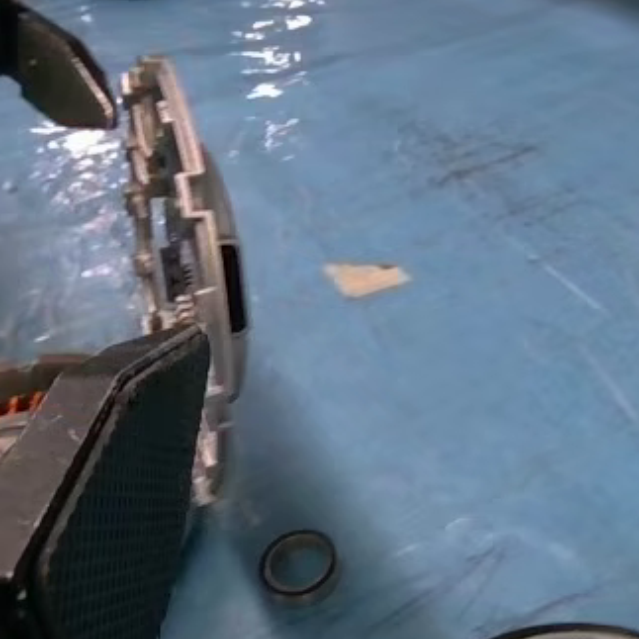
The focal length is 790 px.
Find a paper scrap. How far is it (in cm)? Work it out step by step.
Pixel: (368, 279)
Endpoints: (331, 280), (408, 280)
Apparent size = 408 - 331 = 77 px
Real size ~ 2.9 cm
Distance = focal length * real size / apparent size = 790 * 2.9 / 77 = 29.8 cm
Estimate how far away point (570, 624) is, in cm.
17.2
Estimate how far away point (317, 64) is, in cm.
50.7
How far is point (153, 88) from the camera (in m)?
0.165
